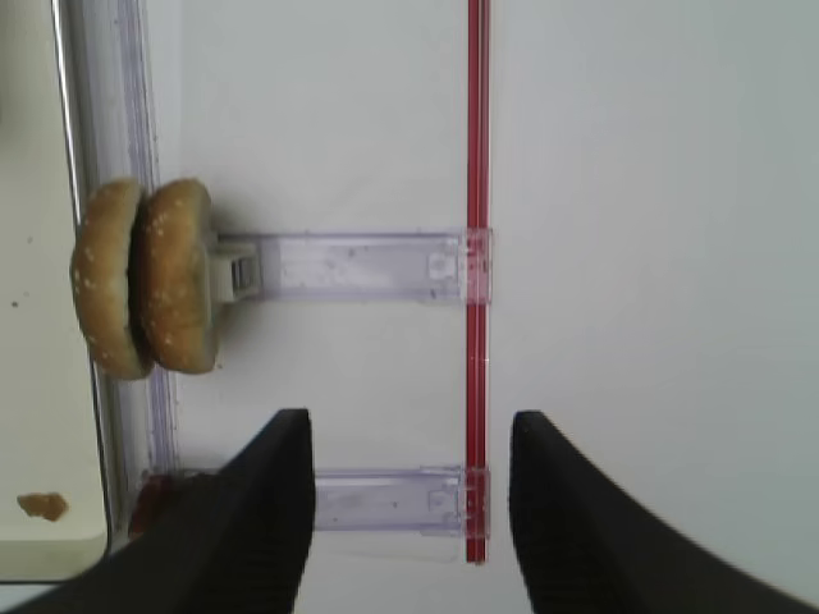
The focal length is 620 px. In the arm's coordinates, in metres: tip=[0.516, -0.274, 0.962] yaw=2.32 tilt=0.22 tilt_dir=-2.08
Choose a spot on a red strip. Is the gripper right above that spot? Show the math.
Red strip: pixel (474, 326)
Going straight down, the gripper lands at: (435, 284)
Gap right in the picture ≈ 0.020 m
Gap up in the picture ≈ -0.021 m
Picture right, in the arm's axes = (cos(yaw), sin(yaw)) = (cos(2.32), sin(2.32)) = (-0.681, 0.732)
Picture up, in the arm's axes = (-sin(yaw), cos(yaw)) = (-0.732, -0.681)
Move = gap right · picture right + gap up · picture up = 0.020 · (-0.681, 0.732) + (-0.021) · (-0.732, -0.681) = (0.002, 0.029) m
Target = tip + move = (0.516, -0.274) + (0.002, 0.029) = (0.518, -0.245) m
Length of the move = √(0.002² + 0.029²) = 0.029 m
Lined up (within 0.02 m)? 0.029 ≥ 0.02, so no
